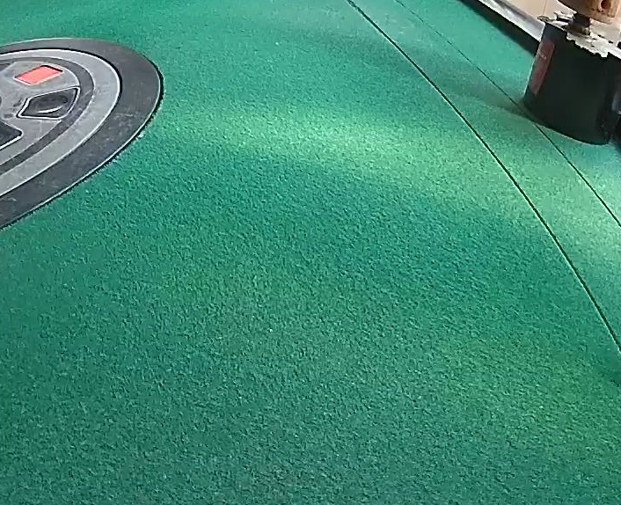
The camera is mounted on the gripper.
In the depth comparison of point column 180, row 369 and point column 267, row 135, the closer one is point column 180, row 369.
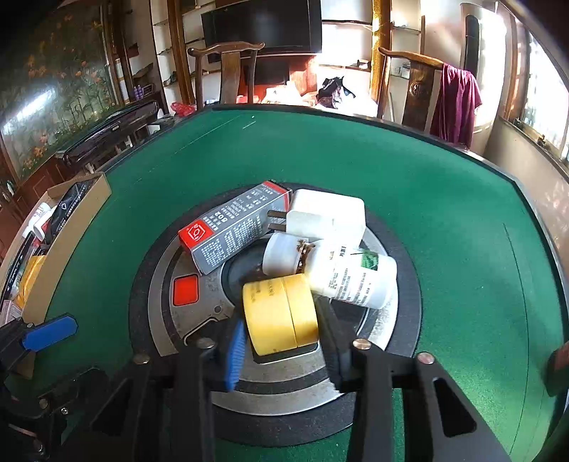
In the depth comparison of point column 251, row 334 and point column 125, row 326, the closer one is point column 251, row 334.
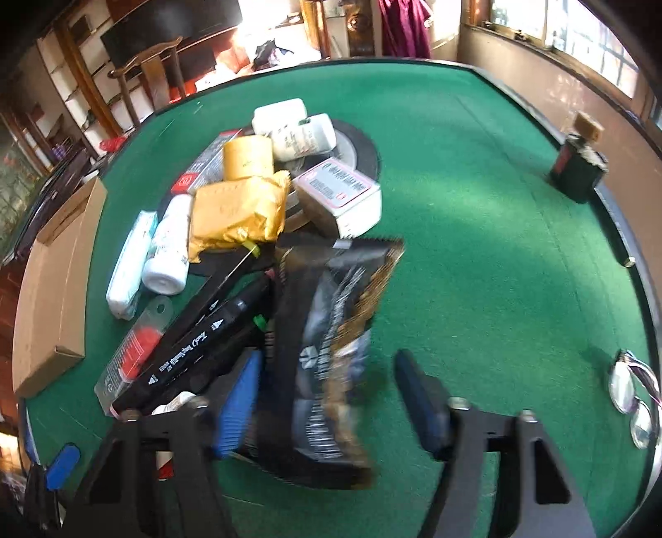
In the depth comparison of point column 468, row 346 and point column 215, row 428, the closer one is point column 215, row 428.
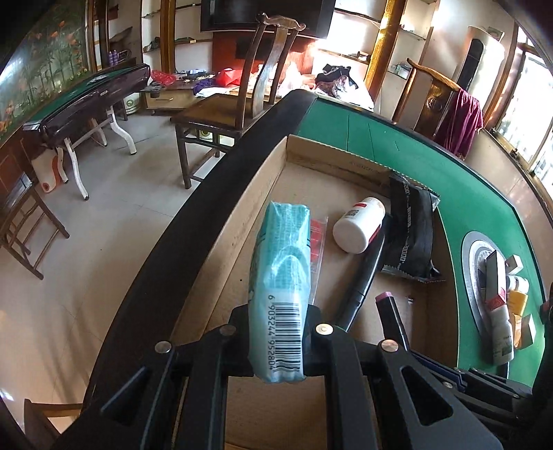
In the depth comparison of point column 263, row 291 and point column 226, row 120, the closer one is point column 263, row 291.
